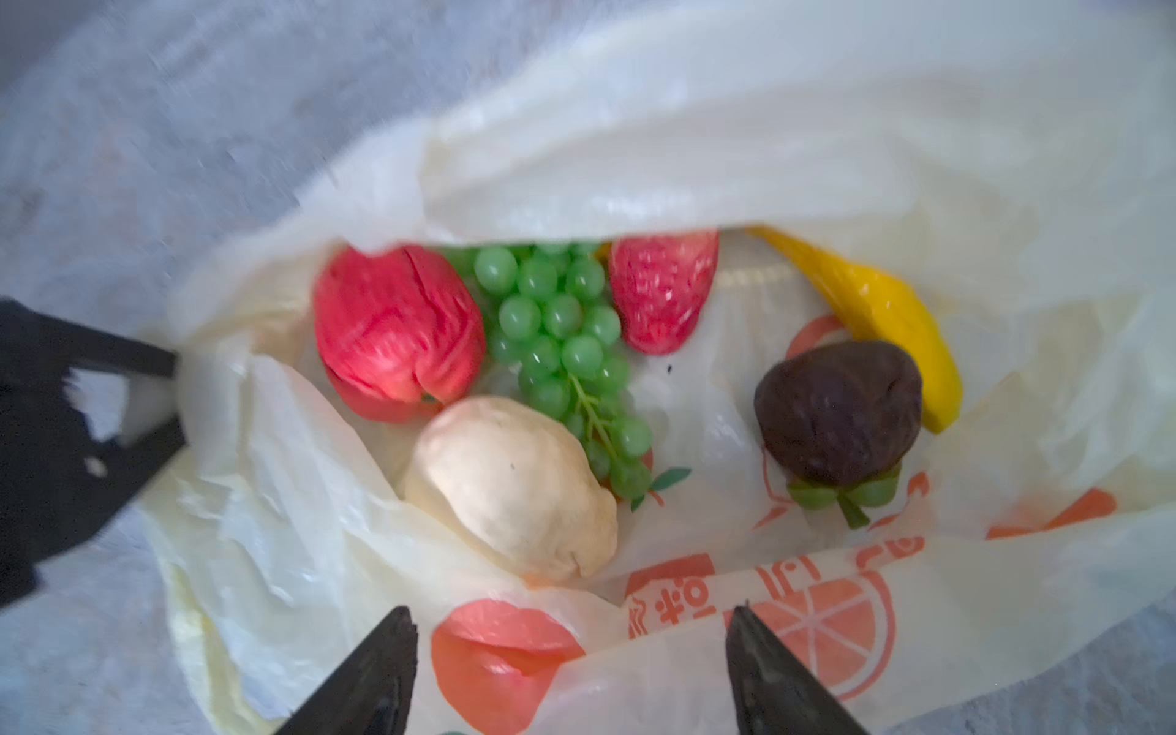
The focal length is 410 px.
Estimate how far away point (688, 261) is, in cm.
18.0
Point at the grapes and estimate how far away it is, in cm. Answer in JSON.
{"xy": [559, 331], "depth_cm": 18.3}
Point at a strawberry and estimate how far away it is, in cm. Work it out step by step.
Location: (662, 293)
Edge pixels: (614, 299), (710, 290)
Size in pixels = sqrt((710 - 614)**2 + (299 - 290)**2) = 96 px
Physical size ~ 4.4 cm
Depth = focal length * physical size / size in pixels = 410 * 4.4 / 96 = 18.8 cm
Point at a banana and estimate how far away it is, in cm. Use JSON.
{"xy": [892, 319], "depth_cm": 18.8}
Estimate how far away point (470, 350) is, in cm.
16.8
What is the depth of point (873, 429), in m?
0.16
